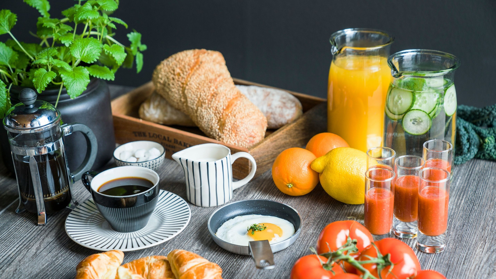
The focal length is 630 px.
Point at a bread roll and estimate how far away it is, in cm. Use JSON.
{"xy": [258, 95], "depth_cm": 109.3}
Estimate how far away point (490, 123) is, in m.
0.994
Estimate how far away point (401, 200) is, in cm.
80.1
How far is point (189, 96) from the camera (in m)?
1.045
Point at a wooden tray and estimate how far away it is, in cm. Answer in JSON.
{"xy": [195, 136], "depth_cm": 97.8}
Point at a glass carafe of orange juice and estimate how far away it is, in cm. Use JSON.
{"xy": [358, 86], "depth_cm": 94.7}
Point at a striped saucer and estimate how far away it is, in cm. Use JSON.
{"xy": [139, 239], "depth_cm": 81.4}
